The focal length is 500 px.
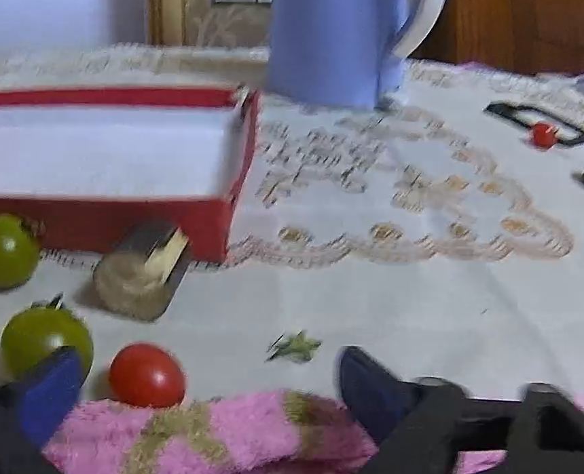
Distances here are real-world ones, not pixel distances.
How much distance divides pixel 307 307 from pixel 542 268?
145 millimetres

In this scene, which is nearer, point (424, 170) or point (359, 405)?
point (359, 405)

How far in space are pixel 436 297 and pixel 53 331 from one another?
17.0 cm

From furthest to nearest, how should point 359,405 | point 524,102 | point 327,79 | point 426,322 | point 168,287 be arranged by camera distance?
point 524,102 → point 327,79 → point 426,322 → point 168,287 → point 359,405

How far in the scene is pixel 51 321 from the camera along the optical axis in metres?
0.157

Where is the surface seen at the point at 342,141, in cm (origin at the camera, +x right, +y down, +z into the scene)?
(4.1, -7.5, 39.8)

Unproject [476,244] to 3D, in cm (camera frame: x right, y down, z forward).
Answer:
(10.8, 0.4, 28.4)

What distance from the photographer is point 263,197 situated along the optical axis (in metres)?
0.310

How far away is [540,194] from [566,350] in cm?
18.1

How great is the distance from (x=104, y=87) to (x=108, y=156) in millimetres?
77

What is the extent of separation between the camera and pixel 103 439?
0.122 metres

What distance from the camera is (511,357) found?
8.00 inches

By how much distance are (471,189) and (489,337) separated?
16.1 centimetres

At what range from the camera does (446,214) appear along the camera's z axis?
0.312 metres

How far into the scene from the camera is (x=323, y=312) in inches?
8.71

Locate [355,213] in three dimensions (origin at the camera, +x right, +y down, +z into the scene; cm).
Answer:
(3.8, -1.4, 30.2)

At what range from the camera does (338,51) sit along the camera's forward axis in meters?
0.456

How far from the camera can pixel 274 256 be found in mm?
255

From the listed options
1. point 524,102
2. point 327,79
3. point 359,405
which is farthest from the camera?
point 524,102

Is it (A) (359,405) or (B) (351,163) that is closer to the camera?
(A) (359,405)

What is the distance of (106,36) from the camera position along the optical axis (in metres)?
0.946

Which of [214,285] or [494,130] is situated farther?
[494,130]

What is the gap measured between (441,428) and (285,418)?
60 millimetres
